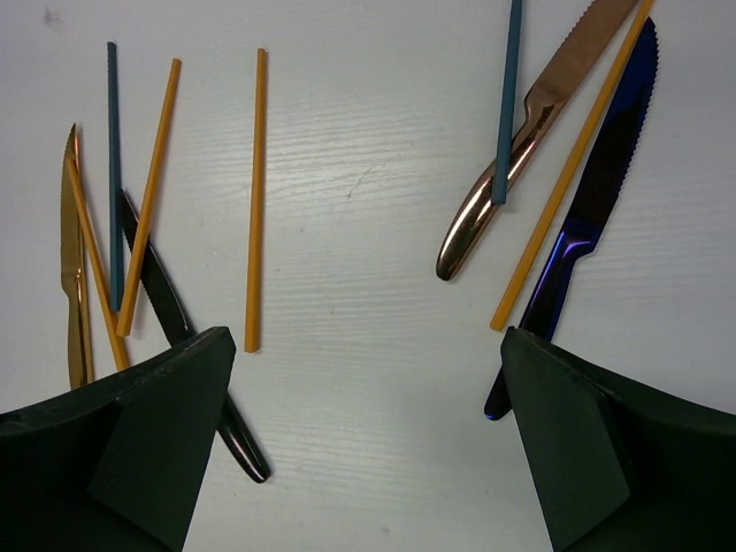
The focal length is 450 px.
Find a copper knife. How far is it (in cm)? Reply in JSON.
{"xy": [573, 60], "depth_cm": 22.6}
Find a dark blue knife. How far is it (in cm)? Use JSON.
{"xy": [614, 146], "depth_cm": 22.1}
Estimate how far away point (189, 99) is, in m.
0.295
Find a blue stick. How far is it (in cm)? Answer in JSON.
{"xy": [514, 23], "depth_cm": 23.1}
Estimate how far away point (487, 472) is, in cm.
24.1
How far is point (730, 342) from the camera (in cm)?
20.9
